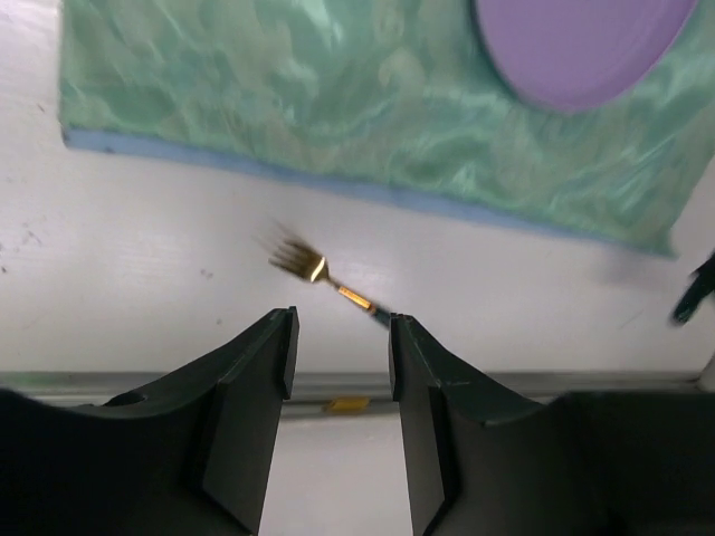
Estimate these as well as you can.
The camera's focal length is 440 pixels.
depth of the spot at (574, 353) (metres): 0.503
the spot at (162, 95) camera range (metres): 0.245
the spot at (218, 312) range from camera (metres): 0.321
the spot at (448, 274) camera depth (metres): 0.384
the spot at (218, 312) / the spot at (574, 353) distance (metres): 0.402
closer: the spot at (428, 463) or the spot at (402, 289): spot at (428, 463)
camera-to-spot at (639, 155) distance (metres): 0.398
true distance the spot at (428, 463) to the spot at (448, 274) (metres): 0.316
